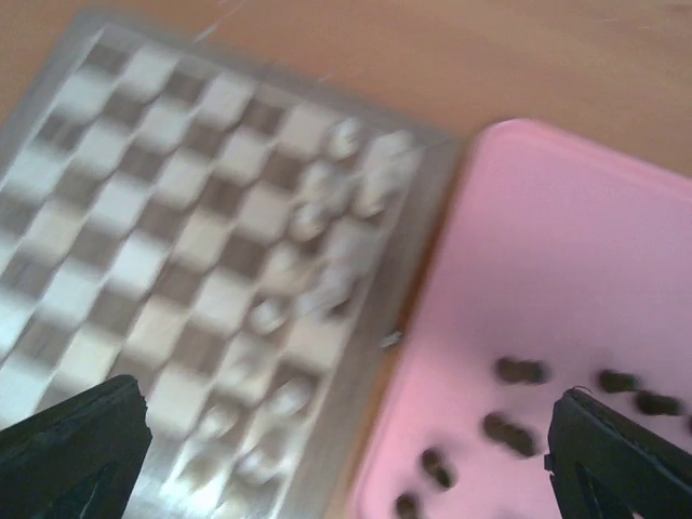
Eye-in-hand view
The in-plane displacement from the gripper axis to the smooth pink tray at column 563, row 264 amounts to 146 mm to the right and 59 mm down.
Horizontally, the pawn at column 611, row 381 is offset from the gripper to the right.
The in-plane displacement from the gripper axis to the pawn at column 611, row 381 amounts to 163 mm to the right and 112 mm down.
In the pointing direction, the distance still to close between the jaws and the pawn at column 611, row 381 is 136 mm.
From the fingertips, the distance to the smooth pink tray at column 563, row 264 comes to 250 mm.
